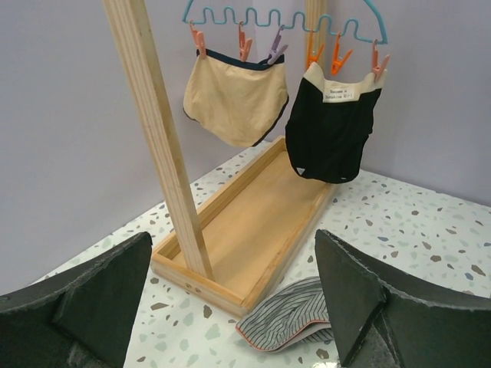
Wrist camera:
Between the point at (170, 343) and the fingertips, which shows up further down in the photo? the point at (170, 343)
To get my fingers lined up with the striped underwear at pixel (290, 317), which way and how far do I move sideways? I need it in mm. 75 millimeters to the right
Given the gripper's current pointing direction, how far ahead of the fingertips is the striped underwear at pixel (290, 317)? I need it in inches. 3 inches
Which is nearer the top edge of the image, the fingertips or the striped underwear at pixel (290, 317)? the fingertips
